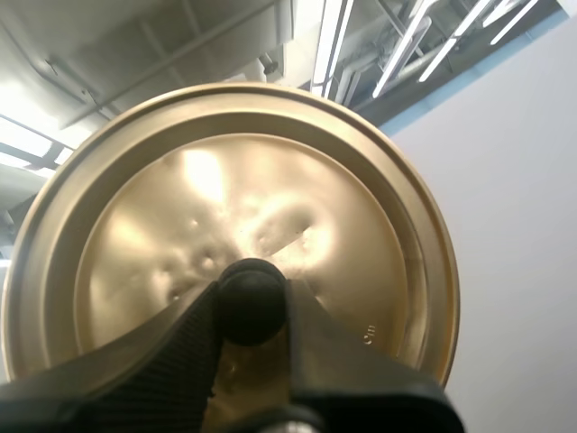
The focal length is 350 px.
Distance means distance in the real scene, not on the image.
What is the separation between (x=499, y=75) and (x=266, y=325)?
0.494m

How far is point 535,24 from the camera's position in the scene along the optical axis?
166.87 inches

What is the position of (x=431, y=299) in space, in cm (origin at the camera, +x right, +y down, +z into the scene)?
(5.6, 3.4, 14.2)

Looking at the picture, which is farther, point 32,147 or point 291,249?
point 32,147

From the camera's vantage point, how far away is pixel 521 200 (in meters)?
0.443

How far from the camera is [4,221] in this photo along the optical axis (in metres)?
2.860

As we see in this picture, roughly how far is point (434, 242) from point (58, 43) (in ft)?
8.375

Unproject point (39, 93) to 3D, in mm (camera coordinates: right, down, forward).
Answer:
(-1607, -768, 2181)

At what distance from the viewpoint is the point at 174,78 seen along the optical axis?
2796mm

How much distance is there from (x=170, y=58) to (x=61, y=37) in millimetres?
742

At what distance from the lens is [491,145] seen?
0.449 metres

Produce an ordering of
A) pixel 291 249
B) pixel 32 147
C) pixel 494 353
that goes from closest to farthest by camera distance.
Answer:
pixel 291 249 → pixel 494 353 → pixel 32 147

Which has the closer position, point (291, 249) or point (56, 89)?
point (291, 249)

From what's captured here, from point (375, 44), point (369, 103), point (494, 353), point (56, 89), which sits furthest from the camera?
point (369, 103)

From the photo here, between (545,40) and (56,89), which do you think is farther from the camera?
(56,89)

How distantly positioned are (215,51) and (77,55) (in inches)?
40.76

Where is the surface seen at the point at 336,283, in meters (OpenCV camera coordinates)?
(0.017, 0.028, 0.145)

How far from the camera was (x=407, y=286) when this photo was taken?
0.485 ft

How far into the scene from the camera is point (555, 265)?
0.428 meters

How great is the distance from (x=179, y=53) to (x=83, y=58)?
67.3cm

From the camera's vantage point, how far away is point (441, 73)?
5646 mm

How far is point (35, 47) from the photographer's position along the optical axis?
1.955 metres

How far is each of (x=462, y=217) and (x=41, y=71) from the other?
254.0 centimetres
